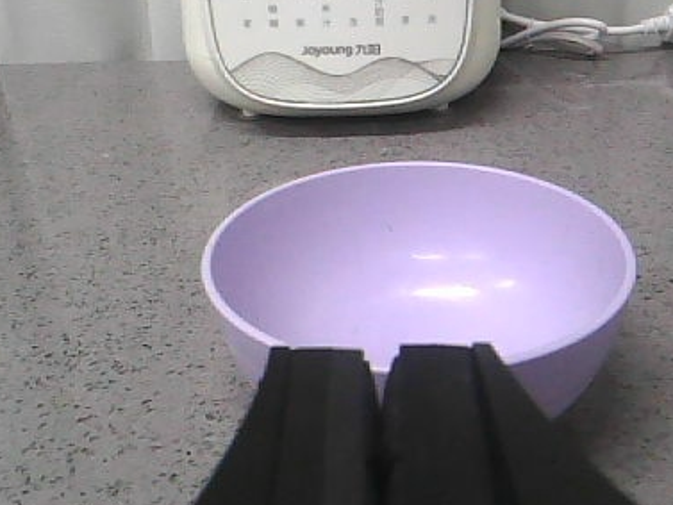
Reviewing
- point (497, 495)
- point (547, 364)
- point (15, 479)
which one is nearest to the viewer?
point (497, 495)

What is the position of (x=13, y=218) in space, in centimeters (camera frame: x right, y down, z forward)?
(-16.0, -1.7, 45.2)

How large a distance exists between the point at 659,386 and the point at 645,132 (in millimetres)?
248

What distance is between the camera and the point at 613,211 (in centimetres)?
42.3

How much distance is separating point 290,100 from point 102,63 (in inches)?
9.84

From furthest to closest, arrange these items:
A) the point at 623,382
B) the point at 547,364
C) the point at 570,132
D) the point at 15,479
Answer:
the point at 570,132 > the point at 623,382 > the point at 15,479 > the point at 547,364

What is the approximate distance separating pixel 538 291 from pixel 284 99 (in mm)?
246

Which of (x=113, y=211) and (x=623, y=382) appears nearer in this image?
(x=623, y=382)

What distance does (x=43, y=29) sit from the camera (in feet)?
2.266

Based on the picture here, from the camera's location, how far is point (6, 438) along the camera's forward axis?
0.302 m

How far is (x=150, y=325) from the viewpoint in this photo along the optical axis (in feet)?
1.169

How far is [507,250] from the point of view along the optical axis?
1.058 ft

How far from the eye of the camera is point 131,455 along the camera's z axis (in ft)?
0.952

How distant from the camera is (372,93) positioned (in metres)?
0.505

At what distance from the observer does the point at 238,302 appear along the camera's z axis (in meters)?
0.288

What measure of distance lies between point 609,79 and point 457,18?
16.8 centimetres

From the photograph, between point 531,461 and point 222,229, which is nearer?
point 531,461

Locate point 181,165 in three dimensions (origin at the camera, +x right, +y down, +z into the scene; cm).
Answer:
(-8.7, -4.9, 50.0)

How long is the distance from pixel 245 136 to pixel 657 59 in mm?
320

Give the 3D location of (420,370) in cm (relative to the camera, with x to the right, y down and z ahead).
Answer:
(1.0, 1.4, 10.6)

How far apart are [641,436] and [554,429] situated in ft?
0.683

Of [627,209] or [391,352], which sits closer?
[391,352]

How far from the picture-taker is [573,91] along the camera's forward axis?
58.3cm
